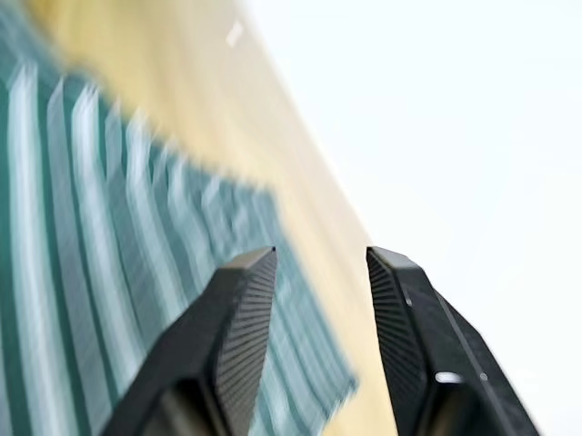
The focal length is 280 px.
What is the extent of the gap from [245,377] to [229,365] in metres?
0.01

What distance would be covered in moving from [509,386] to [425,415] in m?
0.02

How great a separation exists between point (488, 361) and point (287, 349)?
0.729 ft

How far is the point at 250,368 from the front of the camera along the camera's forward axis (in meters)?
0.07

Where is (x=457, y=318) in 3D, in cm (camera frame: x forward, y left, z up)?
(6.1, -3.6, -1.9)

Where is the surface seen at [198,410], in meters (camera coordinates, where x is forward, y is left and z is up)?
(0.056, 0.020, -0.036)

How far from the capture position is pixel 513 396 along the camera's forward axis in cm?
5.2

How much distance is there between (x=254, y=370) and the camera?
0.238ft

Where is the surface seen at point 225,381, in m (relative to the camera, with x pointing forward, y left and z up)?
(0.058, 0.015, -0.031)

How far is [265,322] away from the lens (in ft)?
0.28

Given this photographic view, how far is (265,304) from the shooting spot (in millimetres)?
84

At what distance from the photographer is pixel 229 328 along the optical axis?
59 millimetres

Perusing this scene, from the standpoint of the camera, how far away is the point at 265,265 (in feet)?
0.28

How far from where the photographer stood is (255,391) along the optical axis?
7.3cm

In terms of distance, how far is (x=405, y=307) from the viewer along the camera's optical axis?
0.06 m
